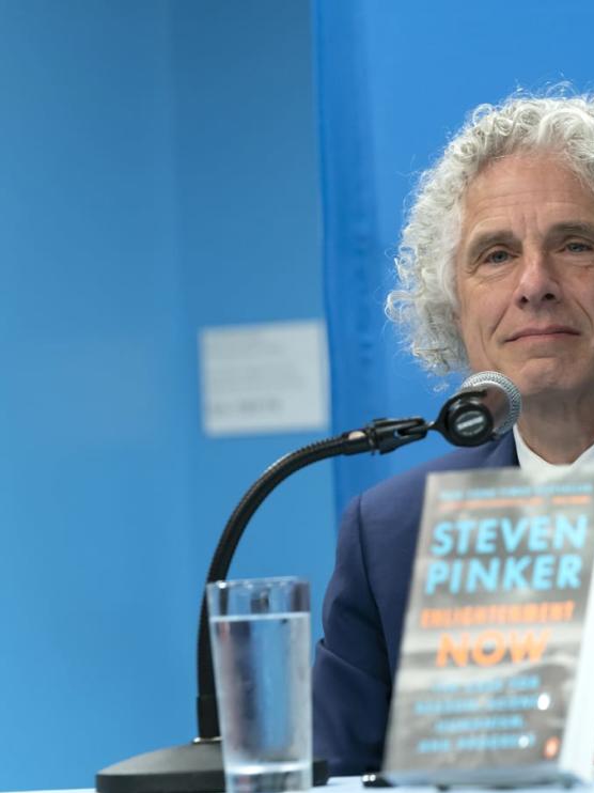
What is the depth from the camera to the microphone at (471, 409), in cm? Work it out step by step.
Opposite edges: (509, 378), (452, 445)
Physical size parallel to the image plane ≈ 6.5 cm
Size in pixels = √((509 − 452)² + (445 − 378)²) = 88 px
Focal length ≈ 3400 px
Depth = focal length × physical size ÷ size in pixels = 3400 × 6.5 ÷ 88 = 251.1 cm
